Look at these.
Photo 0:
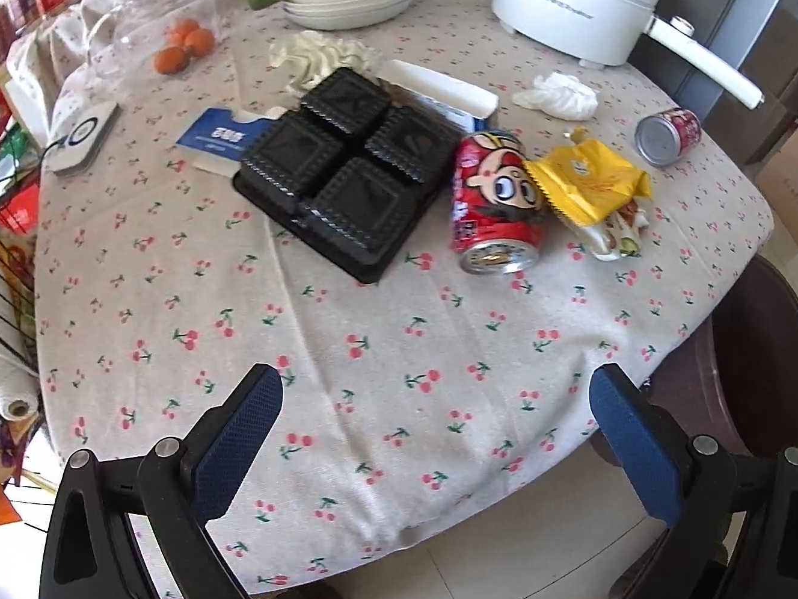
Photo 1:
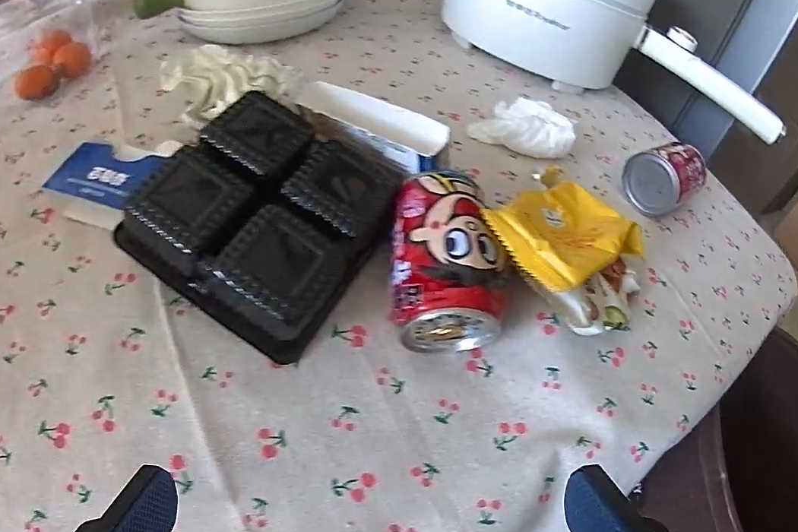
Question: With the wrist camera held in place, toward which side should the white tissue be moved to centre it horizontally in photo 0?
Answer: left

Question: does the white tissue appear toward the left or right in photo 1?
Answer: right

